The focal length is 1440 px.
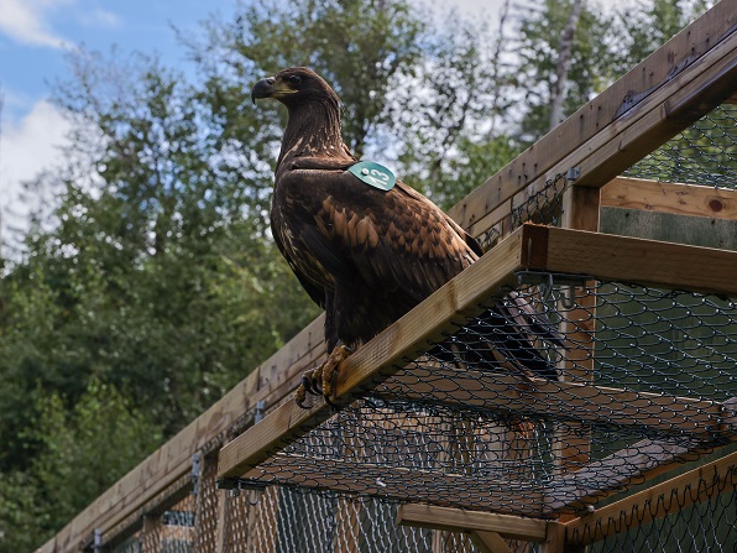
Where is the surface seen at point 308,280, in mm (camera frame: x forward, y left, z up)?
(4453, 185, -11)

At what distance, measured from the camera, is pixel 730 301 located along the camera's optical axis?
2.39m

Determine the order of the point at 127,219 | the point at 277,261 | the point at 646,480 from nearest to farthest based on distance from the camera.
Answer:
the point at 646,480 < the point at 277,261 < the point at 127,219

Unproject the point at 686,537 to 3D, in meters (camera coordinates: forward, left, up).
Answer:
(3.84, -0.85, -0.70)

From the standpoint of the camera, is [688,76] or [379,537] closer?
[688,76]

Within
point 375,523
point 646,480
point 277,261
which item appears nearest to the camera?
point 646,480

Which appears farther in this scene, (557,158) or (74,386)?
(74,386)

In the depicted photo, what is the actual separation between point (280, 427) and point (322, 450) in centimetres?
42

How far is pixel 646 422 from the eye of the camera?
311 centimetres

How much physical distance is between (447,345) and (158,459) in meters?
3.19

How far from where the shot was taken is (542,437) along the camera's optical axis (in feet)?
11.9

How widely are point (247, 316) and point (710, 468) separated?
17044mm

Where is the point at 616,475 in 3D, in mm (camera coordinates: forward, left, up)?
(3475, -598, -480)

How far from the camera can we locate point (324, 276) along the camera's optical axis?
405 cm

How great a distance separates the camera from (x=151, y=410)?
70.0ft

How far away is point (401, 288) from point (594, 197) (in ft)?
1.84

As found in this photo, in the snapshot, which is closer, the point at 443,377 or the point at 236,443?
the point at 443,377

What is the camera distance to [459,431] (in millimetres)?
3893

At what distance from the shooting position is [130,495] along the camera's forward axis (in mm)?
6314

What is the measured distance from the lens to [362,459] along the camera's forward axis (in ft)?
12.0

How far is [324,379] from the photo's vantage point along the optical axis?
331 cm

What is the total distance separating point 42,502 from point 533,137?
11683 mm

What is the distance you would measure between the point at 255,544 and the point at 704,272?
9.75 ft
